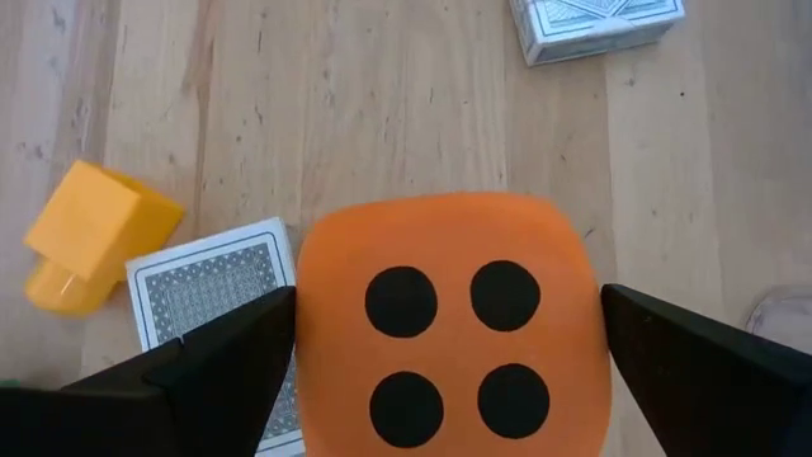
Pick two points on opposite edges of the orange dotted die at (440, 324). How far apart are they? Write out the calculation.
Real size ≈ 7.7 cm
Endpoints: (297, 324), (603, 324)
Size in the image = 603 - 297 = 306 px
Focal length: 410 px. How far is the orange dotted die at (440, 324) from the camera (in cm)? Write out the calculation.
Depth = focal length * real size / size in the image = 410 * 7.7 / 306 = 10.3 cm
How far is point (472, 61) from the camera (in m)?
0.192
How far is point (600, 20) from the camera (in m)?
0.173
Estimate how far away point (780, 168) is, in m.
0.184
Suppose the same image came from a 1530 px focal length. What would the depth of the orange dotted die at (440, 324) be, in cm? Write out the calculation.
Depth = focal length * real size / size in the image = 1530 * 7.7 / 306 = 38.5 cm
